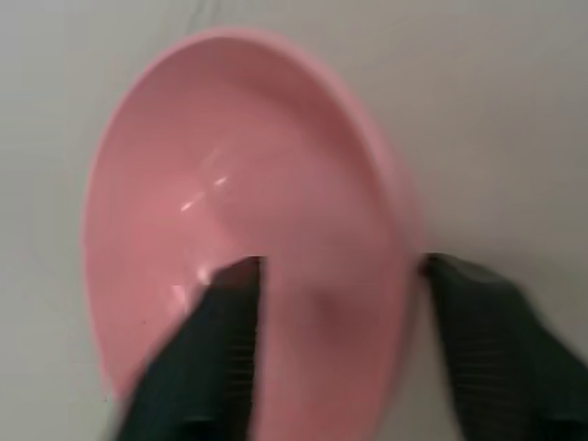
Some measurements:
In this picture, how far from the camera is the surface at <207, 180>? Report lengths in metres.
0.181
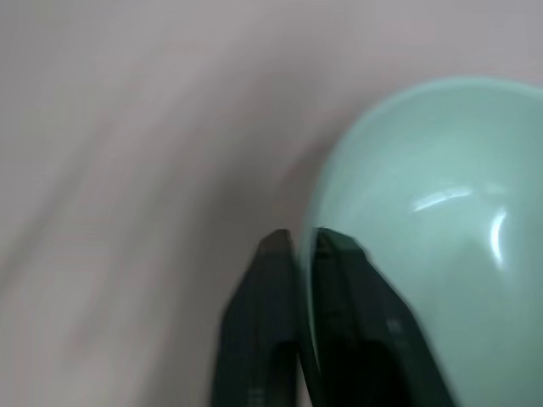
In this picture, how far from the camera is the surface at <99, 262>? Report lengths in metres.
0.117
